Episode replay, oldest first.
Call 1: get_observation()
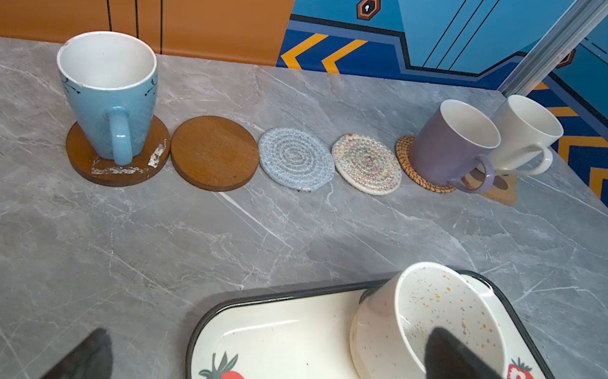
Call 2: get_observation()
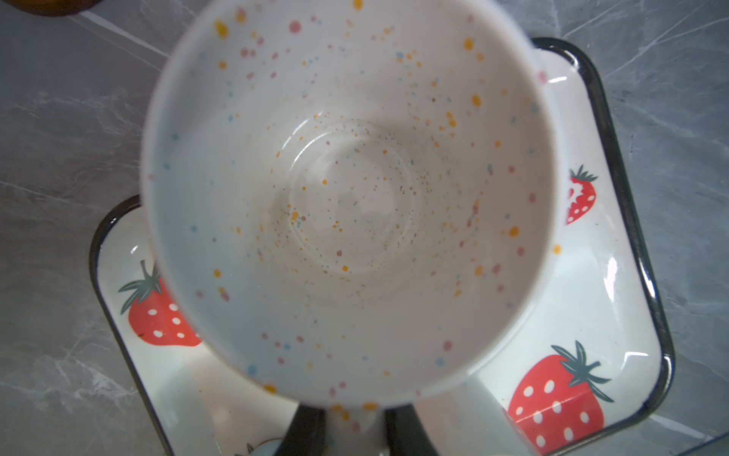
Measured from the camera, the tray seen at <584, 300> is 19.3 centimeters away.
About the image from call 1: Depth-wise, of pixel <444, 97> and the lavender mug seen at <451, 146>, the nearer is the lavender mug seen at <451, 146>.
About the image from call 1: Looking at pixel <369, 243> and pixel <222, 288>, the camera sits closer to pixel <222, 288>.
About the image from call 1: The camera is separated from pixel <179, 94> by 43.7 centimeters.
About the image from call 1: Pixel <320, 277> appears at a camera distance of 35.6 centimeters.
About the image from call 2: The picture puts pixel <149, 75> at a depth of 17.5 centimeters.
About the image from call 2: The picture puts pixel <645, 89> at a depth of 19.2 centimeters.
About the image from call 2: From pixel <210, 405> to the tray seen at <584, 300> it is 28.6 centimeters.
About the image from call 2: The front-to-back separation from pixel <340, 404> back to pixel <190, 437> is 12.1 centimeters.
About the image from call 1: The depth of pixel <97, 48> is 28.5 centimeters.
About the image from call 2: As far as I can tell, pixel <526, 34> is 18.5 centimeters from the camera.
